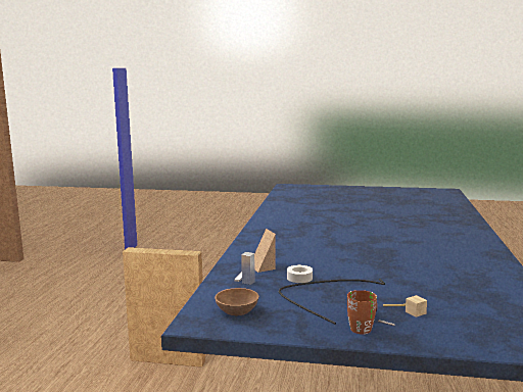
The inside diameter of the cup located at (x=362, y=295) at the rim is 2 inches.
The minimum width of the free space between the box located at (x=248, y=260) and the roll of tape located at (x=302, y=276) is 3 inches.
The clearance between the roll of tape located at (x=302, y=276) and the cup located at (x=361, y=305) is 8 inches.
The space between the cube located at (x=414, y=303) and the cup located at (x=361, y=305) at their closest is 4 inches.
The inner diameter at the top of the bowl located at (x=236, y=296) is 3 inches.
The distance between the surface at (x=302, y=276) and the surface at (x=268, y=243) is 5 inches.
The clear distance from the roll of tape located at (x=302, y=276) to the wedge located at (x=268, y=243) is 2 inches.
